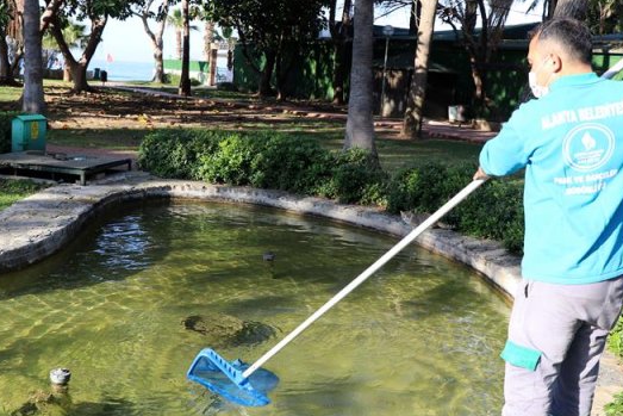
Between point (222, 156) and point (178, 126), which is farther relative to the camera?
point (178, 126)

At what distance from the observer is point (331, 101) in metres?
32.9

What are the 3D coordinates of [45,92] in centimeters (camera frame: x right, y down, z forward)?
(-956, -415, 2696)

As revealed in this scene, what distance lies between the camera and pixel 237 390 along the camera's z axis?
4.85 metres

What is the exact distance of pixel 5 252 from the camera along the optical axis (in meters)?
7.27

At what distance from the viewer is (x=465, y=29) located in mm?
25014

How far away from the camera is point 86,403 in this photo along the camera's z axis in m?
4.85

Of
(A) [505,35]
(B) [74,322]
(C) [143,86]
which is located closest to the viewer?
(B) [74,322]

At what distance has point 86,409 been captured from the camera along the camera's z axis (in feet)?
15.7

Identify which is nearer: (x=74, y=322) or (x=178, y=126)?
(x=74, y=322)

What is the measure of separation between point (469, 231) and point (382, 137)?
10590mm

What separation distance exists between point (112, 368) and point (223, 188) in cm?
644

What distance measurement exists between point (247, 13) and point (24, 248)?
25.3 m

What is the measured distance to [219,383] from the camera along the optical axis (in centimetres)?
494

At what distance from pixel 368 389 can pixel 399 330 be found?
1306 mm

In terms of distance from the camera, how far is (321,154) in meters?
11.5

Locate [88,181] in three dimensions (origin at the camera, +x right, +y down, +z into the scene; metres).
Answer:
(-3.39, -0.40, 11.36)

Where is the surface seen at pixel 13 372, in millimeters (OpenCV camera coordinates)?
(-2118, 1168, 5244)

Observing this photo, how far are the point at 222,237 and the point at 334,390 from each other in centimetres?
459

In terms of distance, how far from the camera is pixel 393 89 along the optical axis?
93.8 feet

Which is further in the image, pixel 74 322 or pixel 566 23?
pixel 74 322

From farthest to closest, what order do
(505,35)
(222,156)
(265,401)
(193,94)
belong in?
1. (193,94)
2. (505,35)
3. (222,156)
4. (265,401)

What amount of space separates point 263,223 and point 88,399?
5.68 meters
